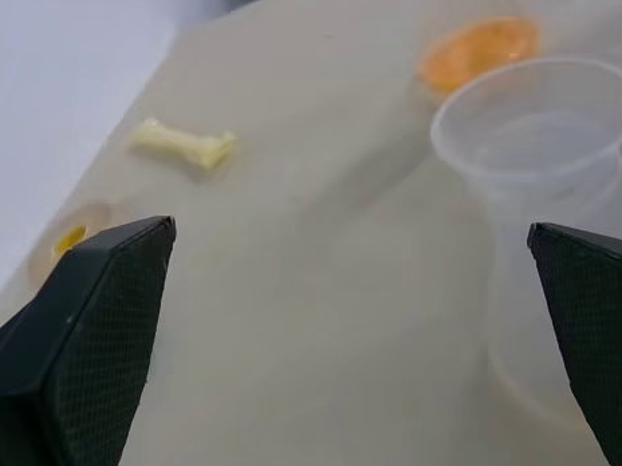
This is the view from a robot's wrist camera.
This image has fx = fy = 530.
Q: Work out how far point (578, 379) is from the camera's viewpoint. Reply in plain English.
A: The distance between the lens and point (578, 379) is 8.5 centimetres.
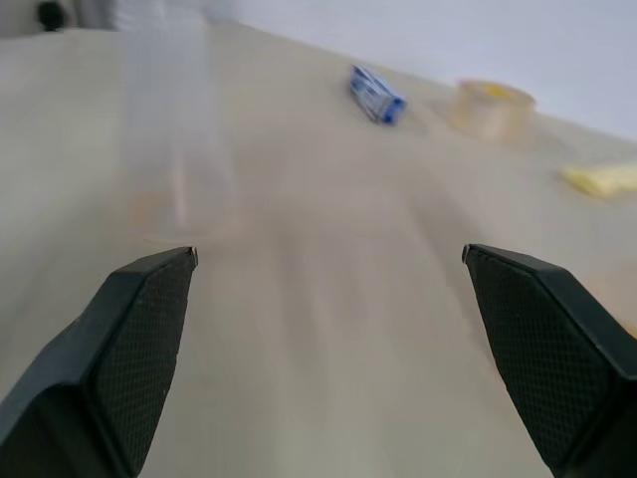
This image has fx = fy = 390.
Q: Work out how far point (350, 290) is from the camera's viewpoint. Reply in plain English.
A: The distance between the lens and point (350, 290) is 23.9 centimetres.
